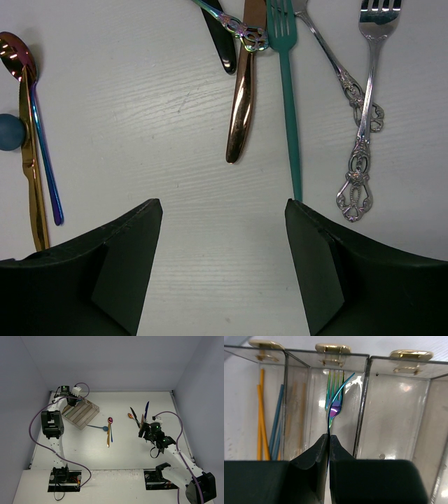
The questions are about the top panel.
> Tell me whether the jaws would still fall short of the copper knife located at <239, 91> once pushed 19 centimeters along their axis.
nope
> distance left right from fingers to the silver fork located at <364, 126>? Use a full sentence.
To line the gripper up with the silver fork located at <364, 126>, it needs to move 10.6 centimeters right.
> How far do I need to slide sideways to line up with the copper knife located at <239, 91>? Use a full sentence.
To be in line with the copper knife located at <239, 91>, the fingertips should slide 1.4 centimeters right.
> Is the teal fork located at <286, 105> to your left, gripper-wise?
nope
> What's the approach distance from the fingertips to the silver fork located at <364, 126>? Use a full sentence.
Counting only the direction the gripper points, the silver fork located at <364, 126> is ahead of the jaw tips by 7.5 centimeters.
